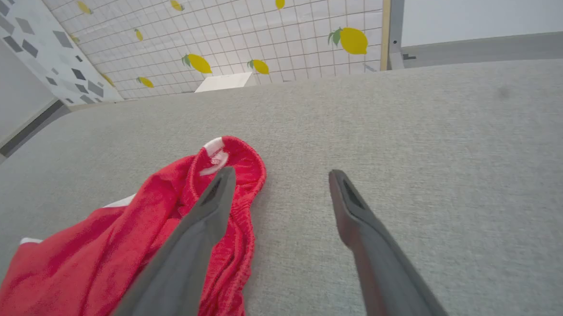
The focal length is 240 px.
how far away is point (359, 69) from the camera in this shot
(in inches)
28.1 inches
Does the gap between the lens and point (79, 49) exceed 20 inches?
yep
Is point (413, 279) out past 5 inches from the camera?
nope
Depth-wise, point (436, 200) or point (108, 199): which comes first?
point (436, 200)
